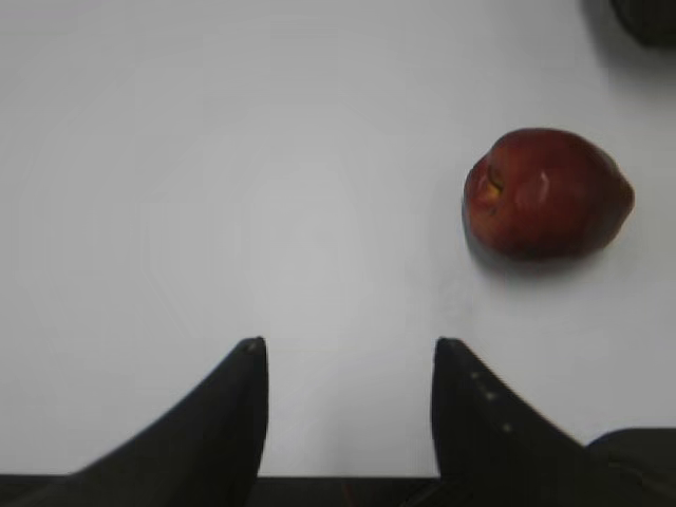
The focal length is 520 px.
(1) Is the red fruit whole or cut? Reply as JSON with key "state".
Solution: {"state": "whole"}
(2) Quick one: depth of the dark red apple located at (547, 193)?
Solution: That's 257 millimetres.
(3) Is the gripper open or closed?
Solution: It is open
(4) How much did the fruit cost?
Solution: I can't tell its price from the photo.
